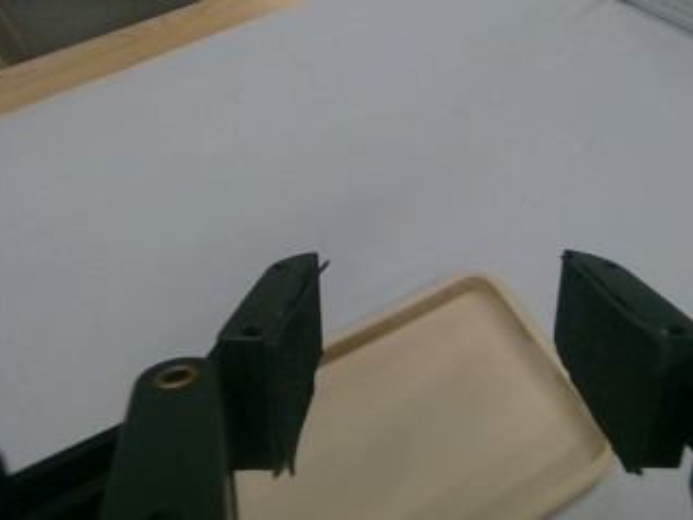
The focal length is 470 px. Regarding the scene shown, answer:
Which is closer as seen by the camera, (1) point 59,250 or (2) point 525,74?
(1) point 59,250

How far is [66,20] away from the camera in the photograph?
1.669 metres

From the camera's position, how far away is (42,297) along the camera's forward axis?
20.7cm

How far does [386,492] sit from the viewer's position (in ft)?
0.471

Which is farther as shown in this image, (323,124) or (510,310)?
(323,124)

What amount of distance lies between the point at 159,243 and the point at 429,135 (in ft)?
0.450

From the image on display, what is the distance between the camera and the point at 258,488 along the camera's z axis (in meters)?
0.150

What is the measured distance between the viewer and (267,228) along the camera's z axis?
213mm

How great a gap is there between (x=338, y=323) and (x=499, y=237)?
0.248 feet

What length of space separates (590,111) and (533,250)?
0.097 metres

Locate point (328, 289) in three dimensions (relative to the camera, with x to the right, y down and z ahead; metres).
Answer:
(-0.007, 0.012, 0.190)

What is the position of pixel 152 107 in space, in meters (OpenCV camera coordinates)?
(-0.109, -0.086, 0.277)

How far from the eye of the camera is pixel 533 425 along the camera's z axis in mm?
147

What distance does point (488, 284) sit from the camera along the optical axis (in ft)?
0.585

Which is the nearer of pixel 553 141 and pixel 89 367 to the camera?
pixel 89 367

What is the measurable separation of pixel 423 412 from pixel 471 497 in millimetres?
29

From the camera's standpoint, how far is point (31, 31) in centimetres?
164.8

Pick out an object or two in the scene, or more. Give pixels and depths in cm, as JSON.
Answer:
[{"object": "beige phone case", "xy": [442, 414], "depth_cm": 15.4}]
